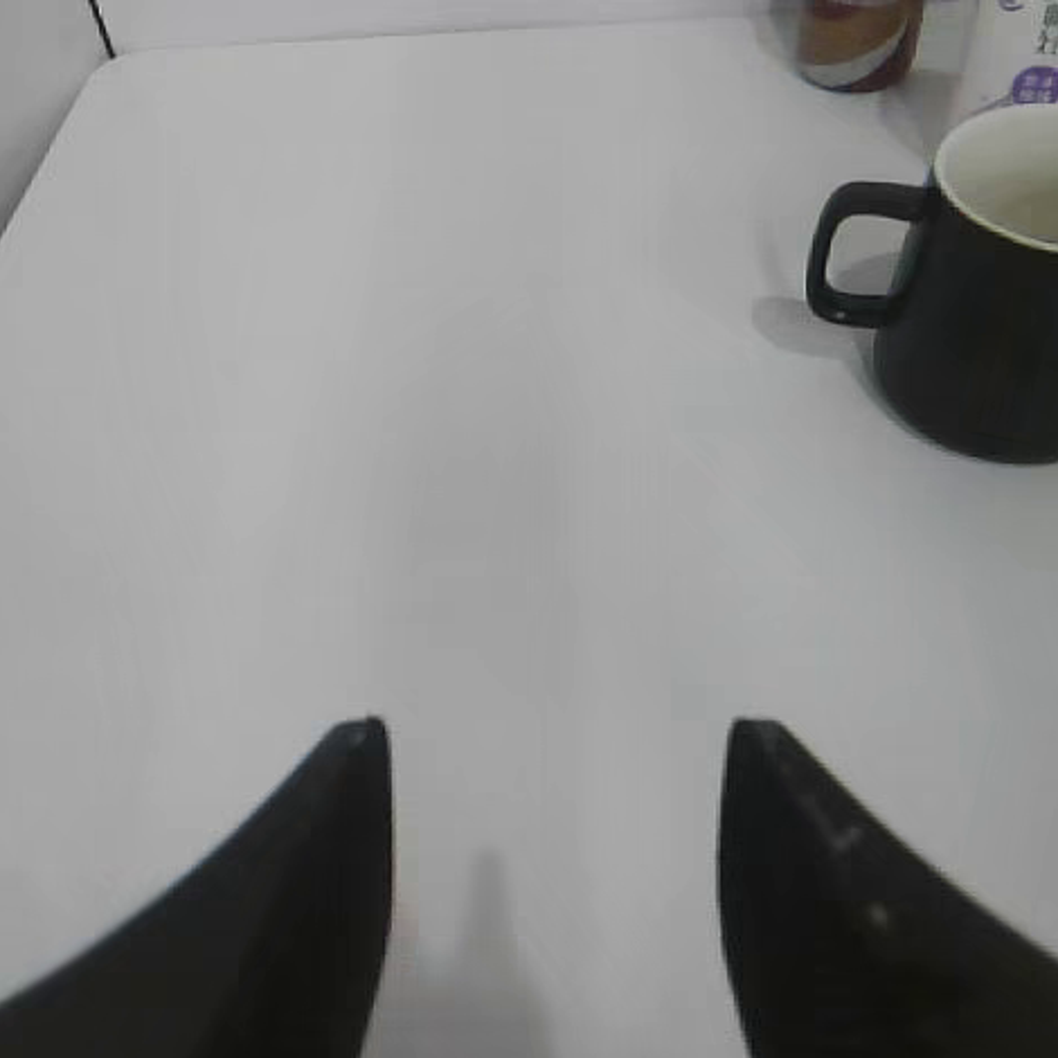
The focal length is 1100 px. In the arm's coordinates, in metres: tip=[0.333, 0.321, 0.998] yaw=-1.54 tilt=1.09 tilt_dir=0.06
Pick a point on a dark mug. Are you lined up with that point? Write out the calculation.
Dark mug: at (1025, 314)
Where the gripper would land if lowered straight down: below the picture
Offset right in the picture ≈ 0.141 m
Offset up in the picture ≈ 0.212 m
Picture right, in the arm's axes = (cos(yaw), sin(yaw)) = (cos(-1.54), sin(-1.54)) = (0.031, -1.000)
Picture up, in the arm's axes = (-sin(yaw), cos(yaw)) = (1.000, 0.031)
Move = offset right × picture right + offset up × picture up = 0.141 × (0.031, -1.000) + 0.212 × (1.000, 0.031) = (0.216, -0.134) m
Target = tip + move = (0.333, 0.321) + (0.216, -0.134) = (0.549, 0.187) m
Distance to move = √(0.216² + (-0.134)²) = 0.254 m
Lined up (within 0.02 m)? 0.254 ≥ 0.02, so no
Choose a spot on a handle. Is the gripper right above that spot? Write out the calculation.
Handle: at (883, 201)
Where the gripper would land if lowered straight down: below the picture
Offset right in the picture ≈ 0.107 m
Offset up in the picture ≈ 0.262 m
Picture right, in the arm's axes = (cos(yaw), sin(yaw)) = (cos(-1.54), sin(-1.54)) = (0.031, -1.000)
Picture up, in the arm's axes = (-sin(yaw), cos(yaw)) = (1.000, 0.031)
Move = offset right × picture right + offset up × picture up = 0.107 × (0.031, -1.000) + 0.262 × (1.000, 0.031) = (0.265, -0.099) m
Target = tip + move = (0.333, 0.321) + (0.265, -0.099) = (0.598, 0.222) m
Distance to move = √(0.265² + (-0.099)²) = 0.283 m
Lined up (within 0.02 m)? 0.283 ≥ 0.02, so no
